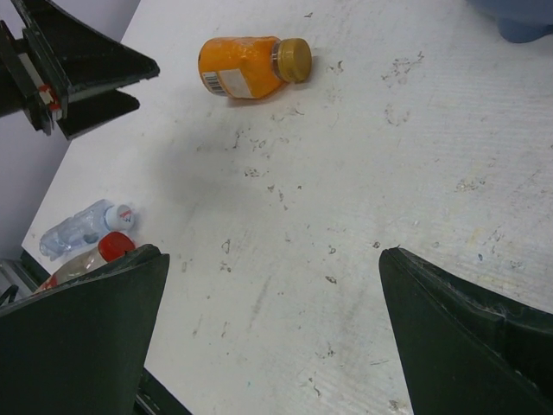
Operator: Thinking about their actual sizes, which is smaller, the gold cap located at (294, 49) or the bottle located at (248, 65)?
Robot: The gold cap
Operator: If the bottle located at (248, 65) marks the destination, how far should the gold cap located at (294, 49) travel left/right, up/down and forward/back as the camera sees it?
Robot: Left by 4.5cm / down by 0.8cm / forward by 1.8cm
